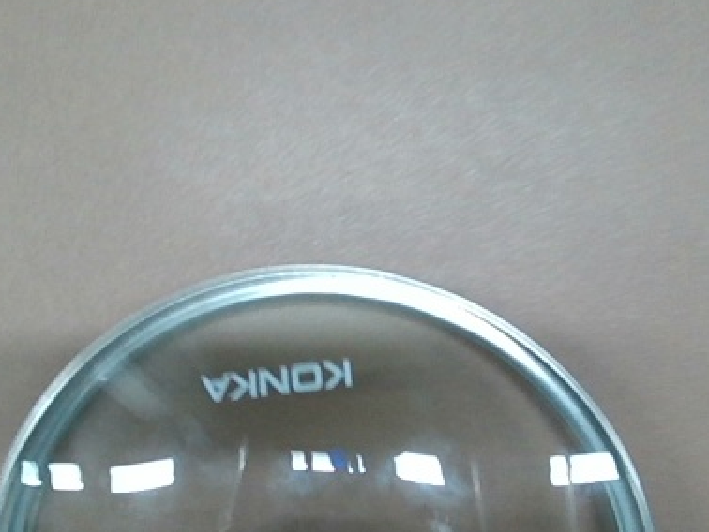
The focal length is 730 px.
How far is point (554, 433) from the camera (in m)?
0.17
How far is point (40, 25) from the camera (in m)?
0.17
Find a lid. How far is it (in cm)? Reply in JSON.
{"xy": [321, 413], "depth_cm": 17.2}
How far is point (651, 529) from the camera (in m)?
0.17
